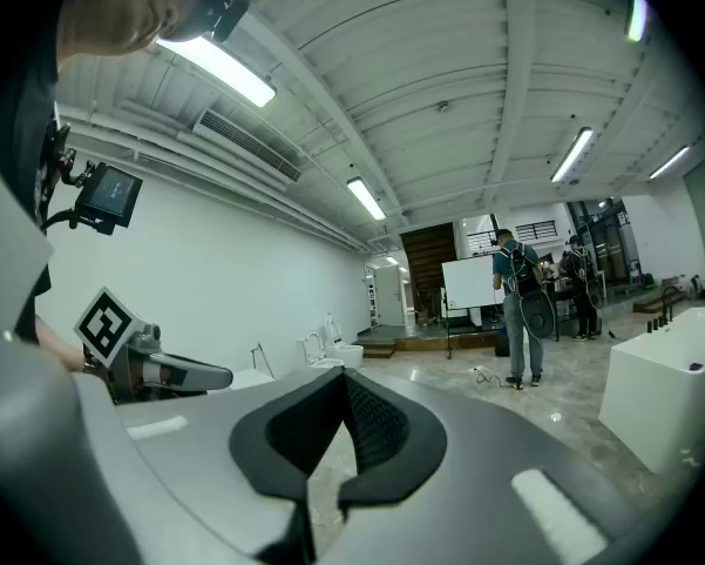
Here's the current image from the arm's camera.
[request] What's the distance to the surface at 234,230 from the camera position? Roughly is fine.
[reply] 1.9 meters
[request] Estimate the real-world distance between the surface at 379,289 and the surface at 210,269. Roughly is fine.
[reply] 4.9 meters
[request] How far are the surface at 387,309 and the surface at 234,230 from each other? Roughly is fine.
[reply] 4.8 meters
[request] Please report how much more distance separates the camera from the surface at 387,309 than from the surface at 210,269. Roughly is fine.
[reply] 4.1 meters
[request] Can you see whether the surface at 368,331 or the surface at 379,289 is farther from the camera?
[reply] the surface at 379,289
